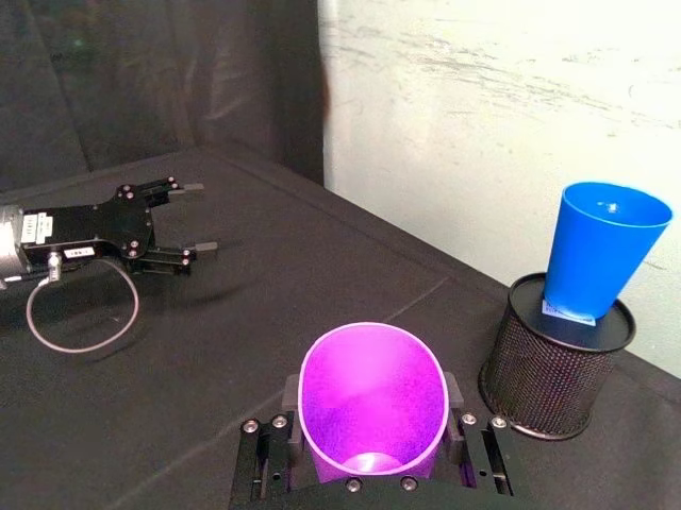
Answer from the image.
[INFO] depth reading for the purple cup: 173mm.
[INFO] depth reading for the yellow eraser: Not found.
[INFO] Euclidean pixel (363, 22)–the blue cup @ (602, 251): 775mm.
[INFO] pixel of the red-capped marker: Can't see any red-capped marker.
